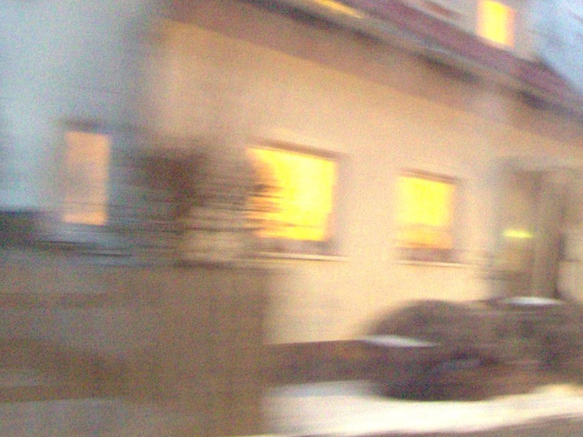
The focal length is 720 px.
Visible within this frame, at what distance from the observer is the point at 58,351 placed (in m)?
5.03

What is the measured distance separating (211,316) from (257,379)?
0.55 metres

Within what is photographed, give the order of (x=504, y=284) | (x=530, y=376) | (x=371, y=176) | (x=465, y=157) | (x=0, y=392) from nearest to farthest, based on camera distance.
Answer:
(x=0, y=392)
(x=530, y=376)
(x=504, y=284)
(x=371, y=176)
(x=465, y=157)

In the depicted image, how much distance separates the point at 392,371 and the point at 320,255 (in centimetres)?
219

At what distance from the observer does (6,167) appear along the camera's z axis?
1005 centimetres

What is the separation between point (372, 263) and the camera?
9008mm

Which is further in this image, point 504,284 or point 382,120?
point 382,120

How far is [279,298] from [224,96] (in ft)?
9.59

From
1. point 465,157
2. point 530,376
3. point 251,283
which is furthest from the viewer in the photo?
point 465,157

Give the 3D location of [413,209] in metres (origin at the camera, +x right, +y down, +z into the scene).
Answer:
(1.70, -0.14, 10.00)

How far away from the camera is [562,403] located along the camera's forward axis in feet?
21.0

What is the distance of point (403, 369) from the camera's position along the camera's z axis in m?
6.60

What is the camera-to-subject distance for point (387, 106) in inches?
363

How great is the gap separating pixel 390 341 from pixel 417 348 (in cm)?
27

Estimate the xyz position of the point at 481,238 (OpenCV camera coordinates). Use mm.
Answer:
(2807, 261, 10392)

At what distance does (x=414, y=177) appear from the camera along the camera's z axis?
9.60 metres

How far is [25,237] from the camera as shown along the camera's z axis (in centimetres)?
907

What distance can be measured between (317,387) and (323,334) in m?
1.55

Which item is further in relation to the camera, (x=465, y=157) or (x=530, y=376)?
(x=465, y=157)

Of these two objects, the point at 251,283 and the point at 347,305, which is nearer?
the point at 251,283

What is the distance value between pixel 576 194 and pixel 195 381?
900 cm

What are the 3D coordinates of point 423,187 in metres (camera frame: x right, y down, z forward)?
(1.86, -0.43, 10.11)

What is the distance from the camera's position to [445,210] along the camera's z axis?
1009 centimetres
